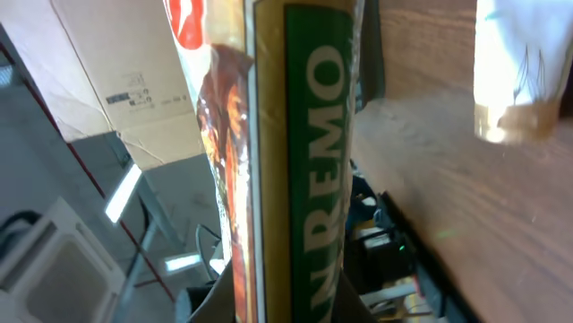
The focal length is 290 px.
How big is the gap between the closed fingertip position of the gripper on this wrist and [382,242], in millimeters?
466

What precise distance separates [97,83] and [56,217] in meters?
2.522

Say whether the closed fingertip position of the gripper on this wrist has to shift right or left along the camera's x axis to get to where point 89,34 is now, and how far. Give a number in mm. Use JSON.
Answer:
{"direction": "left", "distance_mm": 575}

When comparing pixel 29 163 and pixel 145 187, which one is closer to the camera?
pixel 29 163

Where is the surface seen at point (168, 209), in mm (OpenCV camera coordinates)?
(-1774, 756, 4463)

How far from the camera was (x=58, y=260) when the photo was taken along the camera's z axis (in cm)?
257.6

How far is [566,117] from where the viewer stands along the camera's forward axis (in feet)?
0.653

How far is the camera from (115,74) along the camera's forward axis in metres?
0.908

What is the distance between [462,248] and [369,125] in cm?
31.1

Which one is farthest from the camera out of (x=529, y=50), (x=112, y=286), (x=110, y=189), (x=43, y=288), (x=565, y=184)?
(x=110, y=189)

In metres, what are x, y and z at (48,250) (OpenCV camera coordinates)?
(-2.056, 0.790, 2.513)

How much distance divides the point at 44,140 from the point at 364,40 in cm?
422.1

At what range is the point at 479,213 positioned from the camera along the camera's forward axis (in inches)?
12.61

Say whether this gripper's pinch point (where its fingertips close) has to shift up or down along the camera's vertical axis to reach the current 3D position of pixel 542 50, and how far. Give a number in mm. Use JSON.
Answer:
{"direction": "up", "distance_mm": 100}

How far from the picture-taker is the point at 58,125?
945 millimetres

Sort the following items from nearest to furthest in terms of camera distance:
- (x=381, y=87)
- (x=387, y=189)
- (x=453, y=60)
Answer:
1. (x=453, y=60)
2. (x=381, y=87)
3. (x=387, y=189)

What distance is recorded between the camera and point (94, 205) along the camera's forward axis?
3.915 meters

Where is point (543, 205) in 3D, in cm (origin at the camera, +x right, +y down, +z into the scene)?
(21.2, 3.6, 23.4)

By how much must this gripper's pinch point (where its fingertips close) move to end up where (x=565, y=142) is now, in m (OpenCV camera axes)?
(0.199, -0.048, 0.109)

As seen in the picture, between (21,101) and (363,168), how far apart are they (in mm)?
4118

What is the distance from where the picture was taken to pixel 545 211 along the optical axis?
234 millimetres

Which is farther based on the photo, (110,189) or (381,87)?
(110,189)

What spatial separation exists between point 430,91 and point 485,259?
0.207 metres

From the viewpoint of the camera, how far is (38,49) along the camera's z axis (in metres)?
0.853

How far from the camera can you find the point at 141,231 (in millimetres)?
4323

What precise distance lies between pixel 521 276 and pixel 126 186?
14.758 feet
